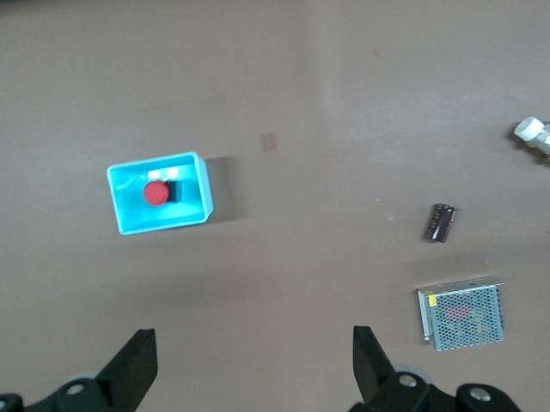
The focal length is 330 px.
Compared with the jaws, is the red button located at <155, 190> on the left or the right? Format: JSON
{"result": "left"}
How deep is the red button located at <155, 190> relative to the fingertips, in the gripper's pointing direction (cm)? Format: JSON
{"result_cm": 34.7}
